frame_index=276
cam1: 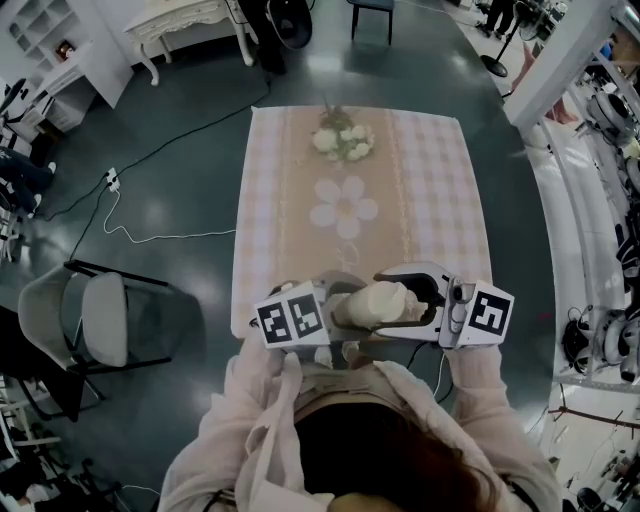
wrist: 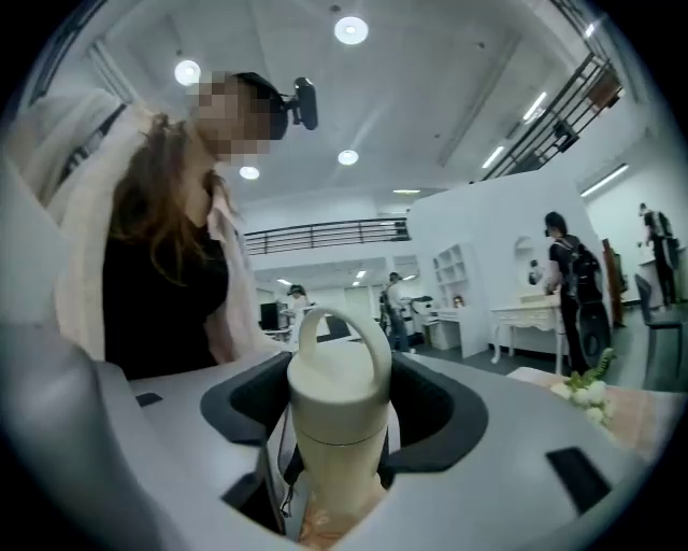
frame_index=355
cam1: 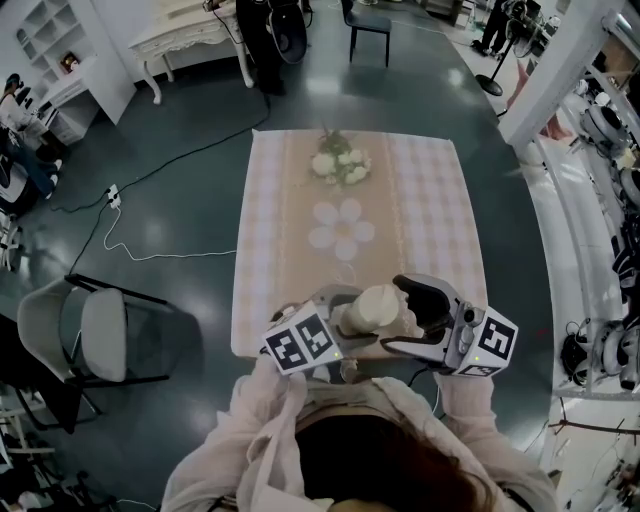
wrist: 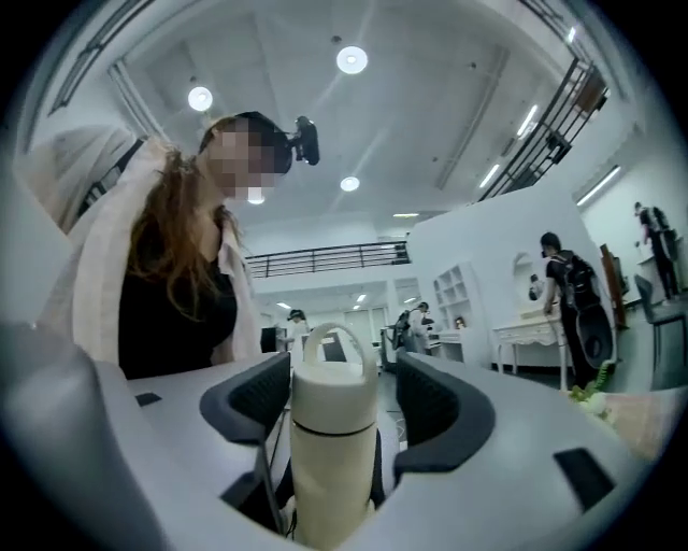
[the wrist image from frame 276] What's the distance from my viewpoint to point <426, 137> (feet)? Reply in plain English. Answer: 13.2 feet, roughly.
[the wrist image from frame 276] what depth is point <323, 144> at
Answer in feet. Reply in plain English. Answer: Estimated at 13.3 feet.
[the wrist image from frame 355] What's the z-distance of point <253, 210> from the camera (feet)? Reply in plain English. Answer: Close to 17.8 feet.
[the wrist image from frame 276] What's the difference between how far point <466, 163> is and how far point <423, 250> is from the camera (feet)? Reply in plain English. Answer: by 3.2 feet
